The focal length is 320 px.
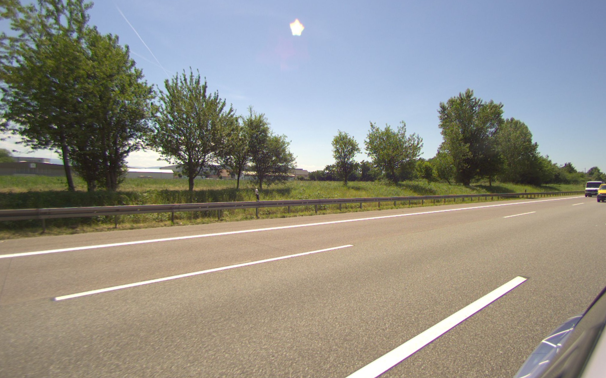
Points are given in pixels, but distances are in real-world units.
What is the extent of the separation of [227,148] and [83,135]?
7.40 m

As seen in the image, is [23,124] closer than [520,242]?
No

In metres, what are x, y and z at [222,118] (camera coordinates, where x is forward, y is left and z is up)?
(19.62, 5.02, 4.23)

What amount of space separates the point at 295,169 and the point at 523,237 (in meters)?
16.0

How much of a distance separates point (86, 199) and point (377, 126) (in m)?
28.3

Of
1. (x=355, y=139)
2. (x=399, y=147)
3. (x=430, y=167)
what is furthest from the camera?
(x=430, y=167)

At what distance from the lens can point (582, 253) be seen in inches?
276

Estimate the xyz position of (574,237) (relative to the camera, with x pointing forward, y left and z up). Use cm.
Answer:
(914, -777, -134)

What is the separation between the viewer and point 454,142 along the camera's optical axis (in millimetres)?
45474

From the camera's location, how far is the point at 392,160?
118ft

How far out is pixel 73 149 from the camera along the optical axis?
16.4 metres

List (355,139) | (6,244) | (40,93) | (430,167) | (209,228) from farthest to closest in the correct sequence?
(430,167) → (355,139) → (40,93) → (209,228) → (6,244)

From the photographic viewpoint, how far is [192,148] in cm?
1890

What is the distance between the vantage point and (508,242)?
8.30 m

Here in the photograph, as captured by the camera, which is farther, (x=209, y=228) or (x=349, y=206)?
(x=349, y=206)

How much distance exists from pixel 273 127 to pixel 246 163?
3238 millimetres

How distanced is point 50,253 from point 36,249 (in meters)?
0.75

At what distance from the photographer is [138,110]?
15.9 m

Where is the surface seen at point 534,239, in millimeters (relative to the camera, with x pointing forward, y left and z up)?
(8793, -6400, -1345)

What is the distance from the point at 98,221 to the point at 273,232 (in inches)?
295

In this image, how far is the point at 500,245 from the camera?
800 centimetres

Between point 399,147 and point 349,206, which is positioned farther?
point 399,147

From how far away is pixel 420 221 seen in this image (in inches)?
531
